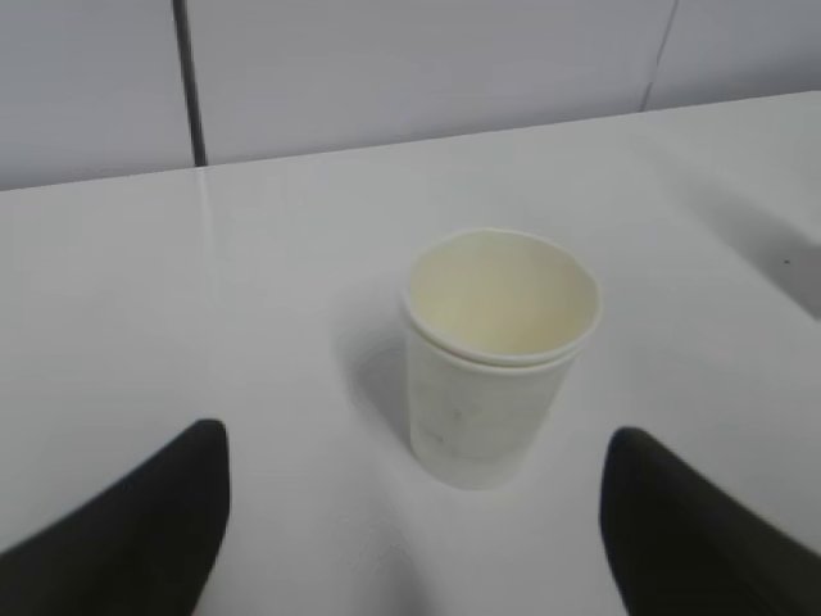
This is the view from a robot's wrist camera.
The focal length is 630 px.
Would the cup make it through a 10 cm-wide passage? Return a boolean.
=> true
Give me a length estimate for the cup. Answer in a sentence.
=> Judging from the image, the cup is about 10.0 cm long.
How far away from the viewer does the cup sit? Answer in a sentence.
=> The distance from the camera to the cup is 25.4 cm.
